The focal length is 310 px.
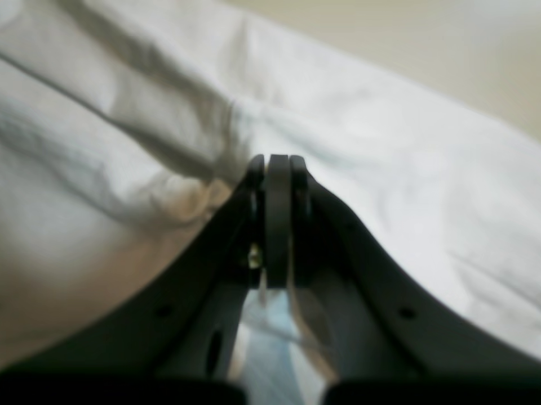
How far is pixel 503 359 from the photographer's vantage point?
48 mm

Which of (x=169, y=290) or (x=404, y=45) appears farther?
(x=404, y=45)

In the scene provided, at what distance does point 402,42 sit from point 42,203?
9.67 inches

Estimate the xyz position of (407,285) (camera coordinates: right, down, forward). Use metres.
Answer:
(0.029, 0.018, 0.064)

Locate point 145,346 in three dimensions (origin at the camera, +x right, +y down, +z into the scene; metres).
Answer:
(-0.020, 0.023, 0.051)

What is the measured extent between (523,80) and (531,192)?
0.298 feet

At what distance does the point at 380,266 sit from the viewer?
0.069m

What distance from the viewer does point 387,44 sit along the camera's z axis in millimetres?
215

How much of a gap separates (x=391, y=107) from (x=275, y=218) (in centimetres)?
14.9

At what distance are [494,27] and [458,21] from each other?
0.031m

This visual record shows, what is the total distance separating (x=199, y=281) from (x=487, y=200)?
19.4cm

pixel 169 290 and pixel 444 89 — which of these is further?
pixel 444 89

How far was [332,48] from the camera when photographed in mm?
207

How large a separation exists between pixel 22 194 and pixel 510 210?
10.90 inches

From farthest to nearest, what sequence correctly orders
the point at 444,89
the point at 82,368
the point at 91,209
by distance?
the point at 444,89
the point at 91,209
the point at 82,368

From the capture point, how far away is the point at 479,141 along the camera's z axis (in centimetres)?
20.0

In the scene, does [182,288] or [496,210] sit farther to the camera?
[496,210]

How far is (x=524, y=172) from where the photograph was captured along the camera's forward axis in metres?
0.196

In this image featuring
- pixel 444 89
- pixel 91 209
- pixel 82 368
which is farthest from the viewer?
pixel 444 89

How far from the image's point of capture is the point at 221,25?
0.197 metres

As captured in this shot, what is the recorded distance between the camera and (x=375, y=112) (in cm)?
19.6

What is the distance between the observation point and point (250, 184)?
0.331 ft

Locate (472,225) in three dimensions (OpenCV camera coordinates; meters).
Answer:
(0.122, 0.014, 0.180)
